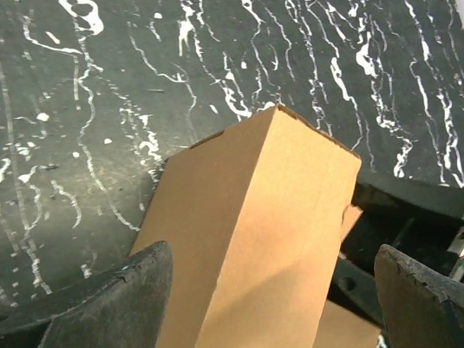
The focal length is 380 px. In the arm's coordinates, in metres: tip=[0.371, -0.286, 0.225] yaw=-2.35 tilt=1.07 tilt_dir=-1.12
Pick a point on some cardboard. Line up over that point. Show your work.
Cardboard: pixel (253, 195)
Where the gripper would land: (245, 247)
Gap right in the picture ≈ 0.002 m
Gap up in the picture ≈ 0.023 m
Picture right, in the arm's axes = (cos(yaw), sin(yaw)) = (cos(-2.35), sin(-2.35)) = (-0.703, -0.711)
Picture up, in the arm's axes = (-sin(yaw), cos(yaw)) = (0.711, -0.703)
Move = gap right · picture right + gap up · picture up = 0.002 · (-0.703, -0.711) + 0.023 · (0.711, -0.703) = (0.015, -0.018) m
Target = tip + move = (0.371, -0.286) + (0.015, -0.018) = (0.386, -0.304) m
Length of the move = √(0.015² + (-0.018)²) = 0.023 m
Lined up before moving (within 0.02 m)? 0.023 ≥ 0.02, so no
